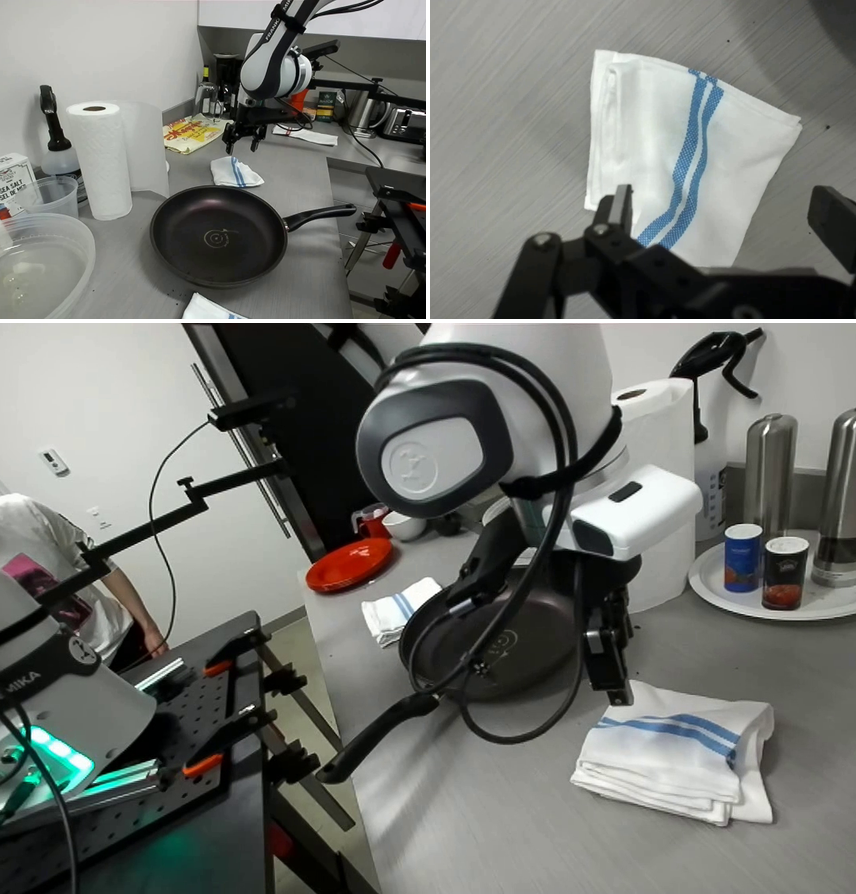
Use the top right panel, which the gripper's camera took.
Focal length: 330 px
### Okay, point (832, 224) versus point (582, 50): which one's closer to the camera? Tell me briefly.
Point (832, 224), I think.

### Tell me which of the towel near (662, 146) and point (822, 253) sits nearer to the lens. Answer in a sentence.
The towel near (662, 146) is closer.

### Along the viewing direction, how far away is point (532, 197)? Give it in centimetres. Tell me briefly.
Looks like 30.0 cm.

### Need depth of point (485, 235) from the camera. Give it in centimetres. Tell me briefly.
Looks like 32.1 cm.

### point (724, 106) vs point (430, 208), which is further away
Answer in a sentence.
Point (430, 208) is more distant.

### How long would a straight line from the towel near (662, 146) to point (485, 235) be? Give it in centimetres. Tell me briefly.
Straight line: 20.2 cm.

